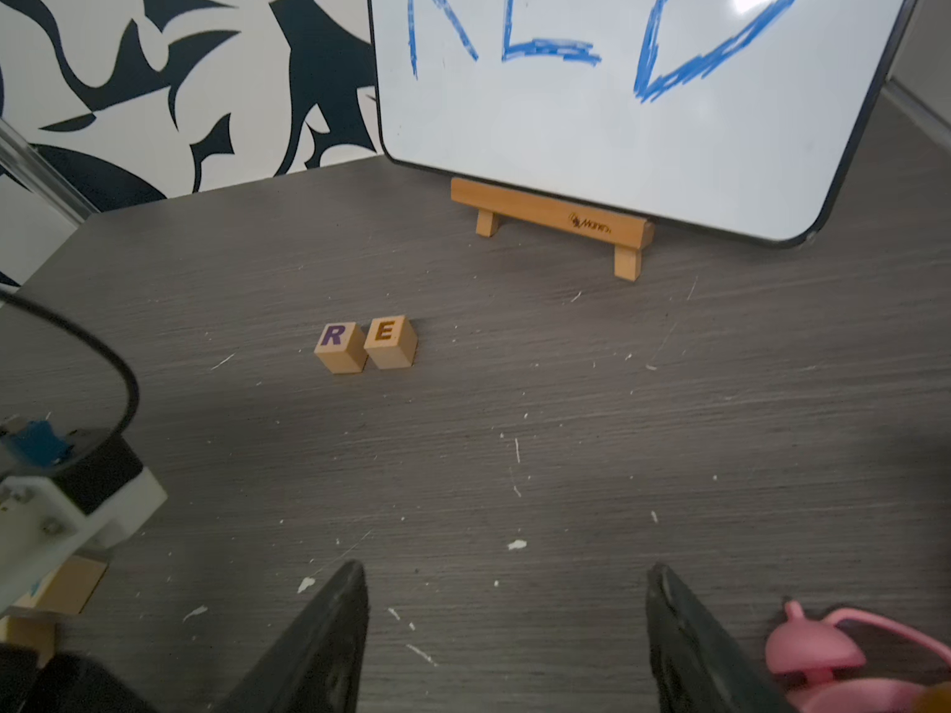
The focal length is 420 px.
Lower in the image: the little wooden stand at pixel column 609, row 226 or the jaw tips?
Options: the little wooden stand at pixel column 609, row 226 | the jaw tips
the jaw tips
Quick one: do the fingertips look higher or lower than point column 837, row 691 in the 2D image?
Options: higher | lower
higher
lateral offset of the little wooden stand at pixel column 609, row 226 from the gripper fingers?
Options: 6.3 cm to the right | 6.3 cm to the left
6.3 cm to the right
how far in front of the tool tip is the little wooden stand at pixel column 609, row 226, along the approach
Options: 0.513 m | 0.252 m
0.252 m
